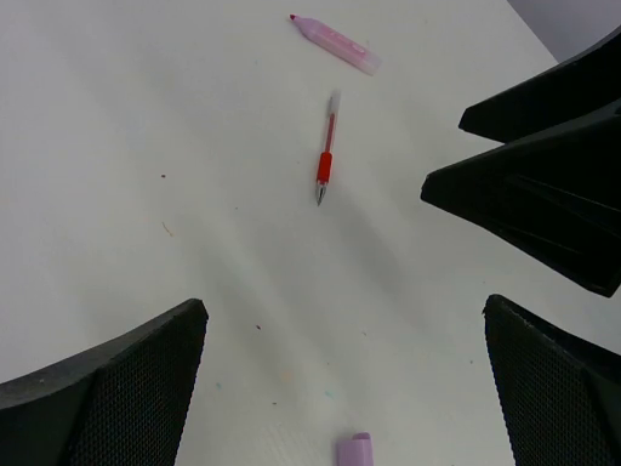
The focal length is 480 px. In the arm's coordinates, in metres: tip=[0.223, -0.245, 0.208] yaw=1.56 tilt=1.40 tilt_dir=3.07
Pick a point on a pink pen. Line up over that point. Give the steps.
Pink pen: pixel (317, 30)
Where the gripper would land: (234, 414)
Error right in the picture ≈ 0.036 m
Error up in the picture ≈ 0.375 m
Picture right, in the arm's axes = (cos(yaw), sin(yaw)) = (cos(1.56), sin(1.56)) = (0.011, 1.000)
Picture up, in the arm's axes = (-sin(yaw), cos(yaw)) = (-1.000, 0.011)
Move = error right × picture right + error up × picture up = 0.036 × (0.011, 1.000) + 0.375 × (-1.000, 0.011) = (-0.375, 0.040) m
Target = tip + move = (0.223, -0.245) + (-0.375, 0.040) = (-0.152, -0.205) m
Length of the move = √((-0.375)² + 0.040²) = 0.377 m
Lined up before the move (within 0.02 m)? 0.377 ≥ 0.02, so no
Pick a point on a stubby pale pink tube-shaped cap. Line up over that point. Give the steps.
Stubby pale pink tube-shaped cap: pixel (354, 452)
Where the gripper would land: (234, 414)
Error right in the picture ≈ 0.078 m
Error up in the picture ≈ -0.021 m
Picture right, in the arm's axes = (cos(yaw), sin(yaw)) = (cos(1.56), sin(1.56)) = (0.011, 1.000)
Picture up, in the arm's axes = (-sin(yaw), cos(yaw)) = (-1.000, 0.011)
Move = error right × picture right + error up × picture up = 0.078 × (0.011, 1.000) + (-0.021) × (-1.000, 0.011) = (0.022, 0.078) m
Target = tip + move = (0.223, -0.245) + (0.022, 0.078) = (0.245, -0.167) m
Length of the move = √(0.022² + 0.078²) = 0.081 m
Lined up before the move (within 0.02 m)? 0.081 ≥ 0.02, so no
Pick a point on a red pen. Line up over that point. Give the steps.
Red pen: pixel (324, 164)
Where the gripper would land: (234, 414)
Error right in the picture ≈ 0.051 m
Error up in the picture ≈ 0.211 m
Picture right, in the arm's axes = (cos(yaw), sin(yaw)) = (cos(1.56), sin(1.56)) = (0.011, 1.000)
Picture up, in the arm's axes = (-sin(yaw), cos(yaw)) = (-1.000, 0.011)
Move = error right × picture right + error up × picture up = 0.051 × (0.011, 1.000) + 0.211 × (-1.000, 0.011) = (-0.210, 0.053) m
Target = tip + move = (0.223, -0.245) + (-0.210, 0.053) = (0.013, -0.192) m
Length of the move = √((-0.210)² + 0.053²) = 0.217 m
Lined up before the move (within 0.02 m)? 0.217 ≥ 0.02, so no
